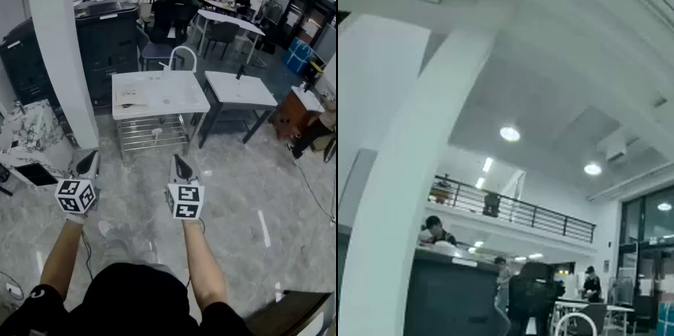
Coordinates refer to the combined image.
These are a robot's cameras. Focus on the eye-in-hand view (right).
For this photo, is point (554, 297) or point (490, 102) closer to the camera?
point (554, 297)

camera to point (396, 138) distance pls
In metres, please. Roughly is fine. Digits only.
0.9

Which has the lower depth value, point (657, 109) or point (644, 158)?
point (657, 109)

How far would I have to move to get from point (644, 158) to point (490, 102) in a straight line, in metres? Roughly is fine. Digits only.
4.1

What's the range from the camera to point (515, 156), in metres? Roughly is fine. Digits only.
6.8

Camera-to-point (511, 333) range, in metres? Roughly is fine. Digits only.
1.6

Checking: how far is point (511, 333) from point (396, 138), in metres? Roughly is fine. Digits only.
1.7

